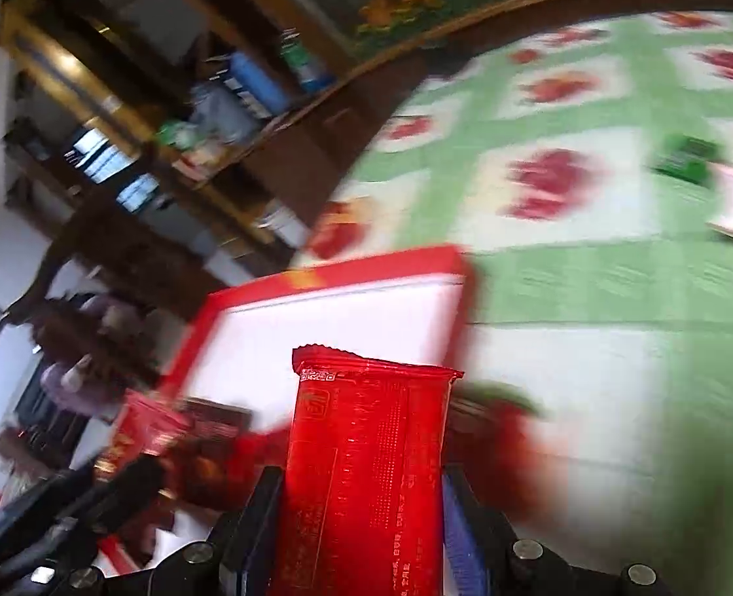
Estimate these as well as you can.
Estimate the distance from the camera to the bright red snack packet near [362, 508]. -> about 0.10 m
What's the distance from my viewpoint to the surface at [170, 267]? -> about 0.68 m
Let me know whether the surface at [568, 275] is farther from the camera than 0.1 m. Write 1 for yes and 0 for no. -> 1
I need to know which is nearer the camera, the surface at [83, 284] or the surface at [493, 60]. -> the surface at [493, 60]
Tell me how far it is between the bright red snack packet near [362, 508] and the surface at [493, 60]. -> about 0.62 m
What distance separates the surface at [28, 245] from the camera? -> about 3.60 m
At what distance from the camera does the surface at [77, 361] appear? -> about 2.48 m
